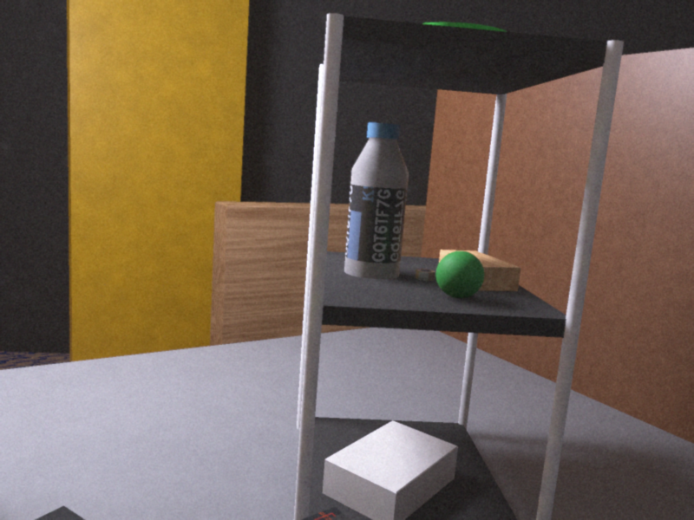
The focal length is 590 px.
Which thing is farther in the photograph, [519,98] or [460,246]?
[460,246]

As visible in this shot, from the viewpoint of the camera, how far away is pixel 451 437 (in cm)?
68.6

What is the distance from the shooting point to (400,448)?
57.6 centimetres

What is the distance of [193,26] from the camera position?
71.71 inches

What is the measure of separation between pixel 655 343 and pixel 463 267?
46.4cm

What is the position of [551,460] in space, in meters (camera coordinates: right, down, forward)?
(0.162, 0.160, 0.468)

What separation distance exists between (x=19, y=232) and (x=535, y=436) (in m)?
2.36

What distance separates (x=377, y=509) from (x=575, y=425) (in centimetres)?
38.1

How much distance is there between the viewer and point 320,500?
542mm

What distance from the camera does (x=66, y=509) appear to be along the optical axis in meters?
0.48

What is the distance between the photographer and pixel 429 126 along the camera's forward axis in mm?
2550

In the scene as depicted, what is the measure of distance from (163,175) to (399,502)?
1564mm

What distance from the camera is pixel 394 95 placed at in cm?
250.9

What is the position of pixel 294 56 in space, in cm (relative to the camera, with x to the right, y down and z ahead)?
(-21.7, -84.2, 243.4)

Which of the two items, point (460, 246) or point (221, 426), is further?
point (460, 246)

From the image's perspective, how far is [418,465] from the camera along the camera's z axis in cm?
54.6

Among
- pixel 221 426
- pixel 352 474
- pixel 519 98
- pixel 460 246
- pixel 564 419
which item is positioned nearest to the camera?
pixel 564 419
